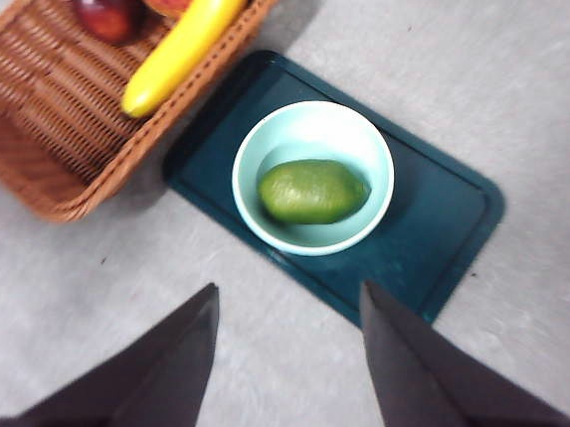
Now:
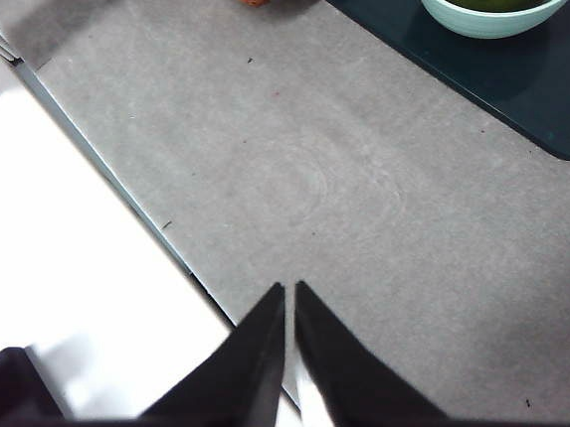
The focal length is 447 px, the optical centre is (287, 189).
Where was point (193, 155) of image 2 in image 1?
[56, 372]
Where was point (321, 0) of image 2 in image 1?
[169, 190]
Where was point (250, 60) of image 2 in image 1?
[103, 260]
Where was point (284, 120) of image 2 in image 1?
[143, 326]
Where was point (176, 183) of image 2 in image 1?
hidden
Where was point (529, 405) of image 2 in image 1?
out of view
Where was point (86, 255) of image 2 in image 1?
out of view
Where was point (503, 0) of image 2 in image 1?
[322, 219]
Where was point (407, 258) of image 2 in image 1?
out of view
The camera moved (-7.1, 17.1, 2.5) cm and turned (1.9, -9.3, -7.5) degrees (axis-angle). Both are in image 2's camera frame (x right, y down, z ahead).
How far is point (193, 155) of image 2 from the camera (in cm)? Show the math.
Same point in image 1: (56, 372)
Lens distortion: small
Corrected for the turn = (56, 372) rotated by (-1.9, 9.3, 7.5) degrees = (118, 350)
Disparity in y = 350 − 155 = 195 px
Pixels from centre = 350 − 189 = 161 px
Depth = (focal length × move down − pixels from centre × move ahead) / disparity = (447 × 17.1 − 161 × 2.5) / 195 = (7643.7 − 402.5) / 195 = 7241.2 / 195 = 37.1 cm
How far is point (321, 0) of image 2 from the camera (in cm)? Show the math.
Same point in image 1: (169, 190)
Lens distortion: small
Corrected for the turn = (169, 190) rotated by (-1.9, 9.3, 7.5) degrees = (244, 194)
Disparity in y = 194 − 0 = 194 px
Pixels from centre = 194 − 189 = 5 px
Depth = (focal length × move down − pixels from centre × move ahead) / disparity = (447 × 17.1 − 5 × 2.5) / 194 = (7643.7 − 12.5) / 194 = 7631.2 / 194 = 39.3 cm
